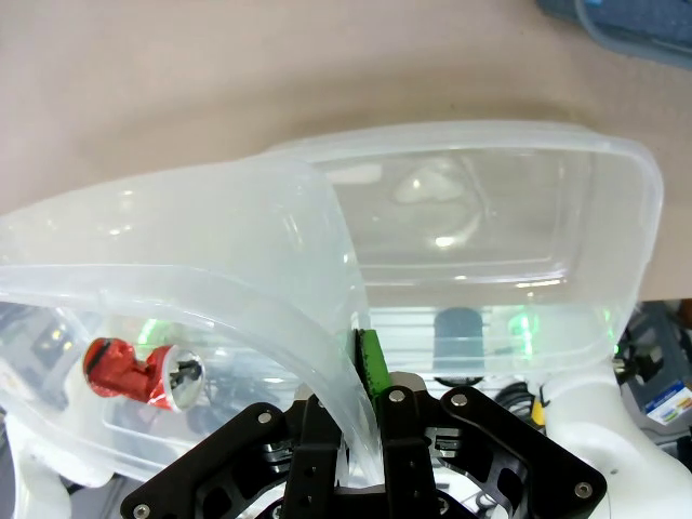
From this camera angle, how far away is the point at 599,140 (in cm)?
19.2

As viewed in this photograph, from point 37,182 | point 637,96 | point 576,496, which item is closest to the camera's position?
point 576,496

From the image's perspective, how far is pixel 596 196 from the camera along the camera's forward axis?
302 millimetres

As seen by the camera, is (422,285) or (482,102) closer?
(482,102)

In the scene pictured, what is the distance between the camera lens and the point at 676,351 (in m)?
1.146

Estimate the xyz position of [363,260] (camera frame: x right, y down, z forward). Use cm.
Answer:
(1.7, -0.7, 39.7)

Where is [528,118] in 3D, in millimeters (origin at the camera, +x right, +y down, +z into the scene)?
(145, -119, 277)

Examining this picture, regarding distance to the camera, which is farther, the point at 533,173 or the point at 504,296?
the point at 504,296

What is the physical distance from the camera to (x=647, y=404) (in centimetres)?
112.9

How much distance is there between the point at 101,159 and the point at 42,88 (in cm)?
12.6

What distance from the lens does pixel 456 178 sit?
323mm

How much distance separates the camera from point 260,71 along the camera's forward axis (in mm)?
294

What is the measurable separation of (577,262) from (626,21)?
0.234 metres

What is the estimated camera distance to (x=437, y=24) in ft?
0.811

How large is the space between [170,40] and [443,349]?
1.422 ft

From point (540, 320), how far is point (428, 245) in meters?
0.160

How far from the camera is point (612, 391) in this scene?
386 mm

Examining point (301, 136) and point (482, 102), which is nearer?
point (482, 102)

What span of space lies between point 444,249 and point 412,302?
0.254 ft

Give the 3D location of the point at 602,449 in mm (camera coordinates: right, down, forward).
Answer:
(286, 203, 342)

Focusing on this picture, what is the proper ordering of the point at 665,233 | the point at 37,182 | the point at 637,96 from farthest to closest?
1. the point at 37,182
2. the point at 665,233
3. the point at 637,96

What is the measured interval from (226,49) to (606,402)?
54.1 centimetres

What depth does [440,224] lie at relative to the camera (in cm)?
35.4
